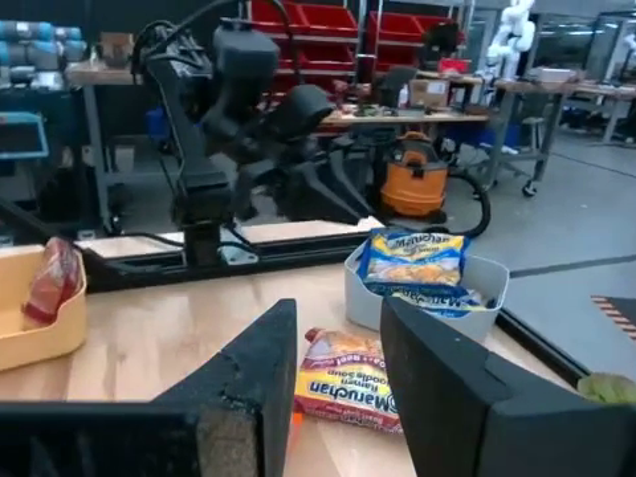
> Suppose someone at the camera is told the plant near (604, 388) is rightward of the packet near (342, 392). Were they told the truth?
yes
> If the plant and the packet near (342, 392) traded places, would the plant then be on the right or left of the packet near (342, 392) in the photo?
left
